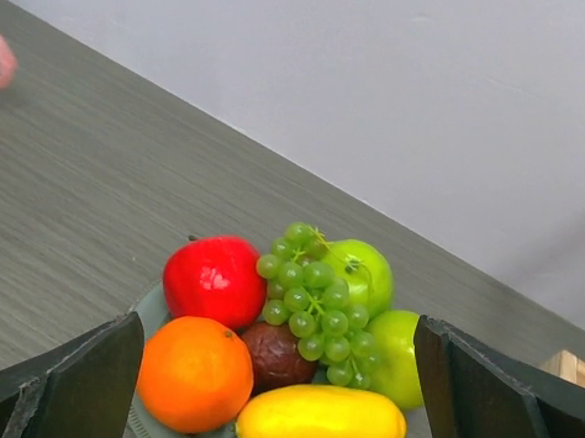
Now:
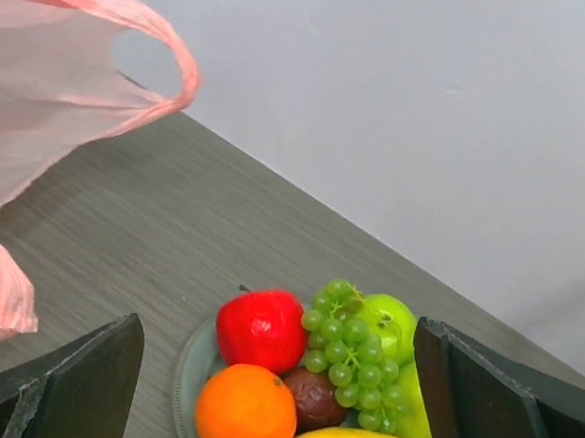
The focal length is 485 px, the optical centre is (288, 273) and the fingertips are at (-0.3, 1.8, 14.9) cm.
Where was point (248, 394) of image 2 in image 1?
[196, 350]
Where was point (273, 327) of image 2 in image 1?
[224, 275]
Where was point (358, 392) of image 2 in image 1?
[324, 343]
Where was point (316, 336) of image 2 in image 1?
[274, 284]
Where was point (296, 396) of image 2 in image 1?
[254, 351]
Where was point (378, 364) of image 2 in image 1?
[344, 310]
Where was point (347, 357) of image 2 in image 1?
[310, 305]
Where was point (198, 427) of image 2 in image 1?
[140, 390]
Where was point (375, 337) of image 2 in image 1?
[341, 281]
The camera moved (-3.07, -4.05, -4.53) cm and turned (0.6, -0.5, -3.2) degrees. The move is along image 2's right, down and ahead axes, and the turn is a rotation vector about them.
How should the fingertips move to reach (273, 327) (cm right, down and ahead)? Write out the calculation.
In image 1: (224, 275)
Lens distortion: small
With the camera's turn undone = (224, 275) rotated by (-0.6, 0.5, 3.2) degrees = (228, 277)
Disparity in y = 277 − 327 = -50 px
Pixels from centre = 277 − 273 = 4 px
Depth = (focal length × move down − pixels from centre × move ahead) / disparity = (485 × (-4.05) − 4 × (-4.53)) / (-50) = (-1964.25 − (-18.12)) / (-50) = -1946.13 / (-50) = 38.9 cm
Right of the camera = (x − centre x) × depth / focal length = (273 − 288) × 38.9 / 485 = -1.2 cm
Down from the camera = (y − centre y) × depth / focal length = (327 − 273) × 38.9 / 485 = 4.3 cm
From the fingertips = (right, down, depth) − fingertips = (-1.2, 4.3, 38.9) − (-0.3, 1.8, 14.9) = (-0.9, 2.5, 24.0) cm
Between the fingers? no
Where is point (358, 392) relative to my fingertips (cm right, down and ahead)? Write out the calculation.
In image 1: (324, 343)
Lens distortion: small
With the camera's turn undone = (324, 343) rotated by (-0.6, 0.5, 3.2) degrees = (324, 350)
Disparity in y = 350 − 392 = -42 px
Pixels from centre = 350 − 273 = 77 px
Depth = (focal length × move down − pixels from centre × move ahead) / disparity = (485 × (-4.05) − 77 × (-4.53)) / (-42) = (-1964.25 − (-348.81)) / (-42) = -1615.44 / (-42) = 38.5 cm
Right of the camera = (x − centre x) × depth / focal length = (358 − 288) × 38.5 / 485 = 5.6 cm
Down from the camera = (y − centre y) × depth / focal length = (392 − 273) × 38.5 / 485 = 9.4 cm
From the fingertips = (right, down, depth) − fingertips = (5.6, 9.4, 38.5) − (-0.3, 1.8, 14.9) = (5.9, 7.6, 23.6) cm
Between the fingers? no
